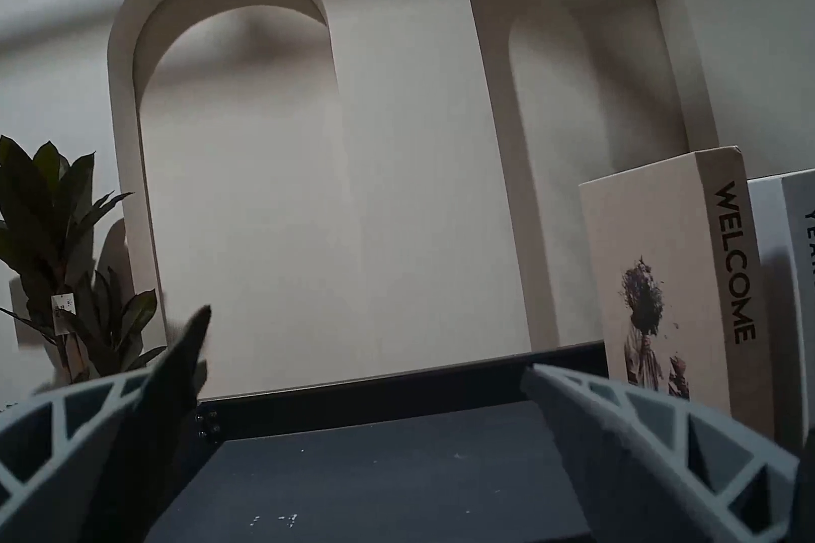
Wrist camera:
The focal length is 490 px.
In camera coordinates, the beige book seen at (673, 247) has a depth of 11 in.
